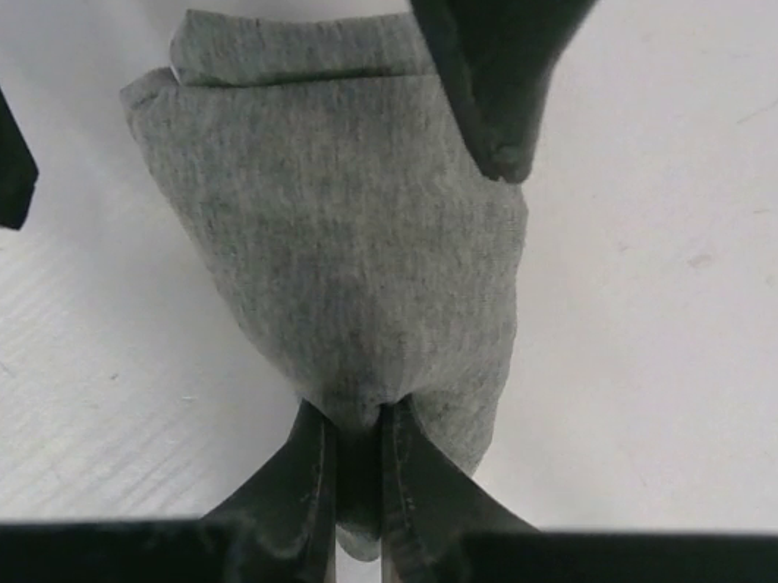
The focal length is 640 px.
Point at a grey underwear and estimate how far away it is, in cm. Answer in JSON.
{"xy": [347, 248], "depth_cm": 12.5}
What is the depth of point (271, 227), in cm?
12.6
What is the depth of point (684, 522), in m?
0.19
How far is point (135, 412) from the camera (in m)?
0.16
